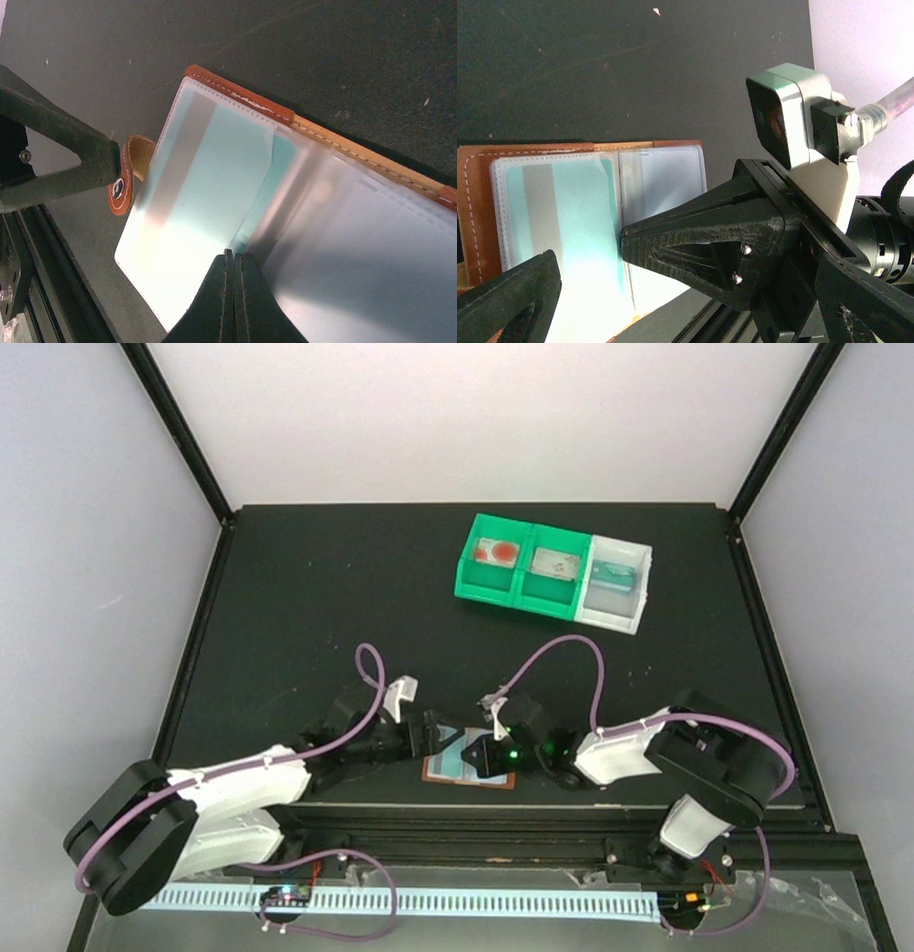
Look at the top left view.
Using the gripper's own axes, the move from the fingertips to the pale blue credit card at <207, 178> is 0 inches left, 1 inch up and 1 inch forward.
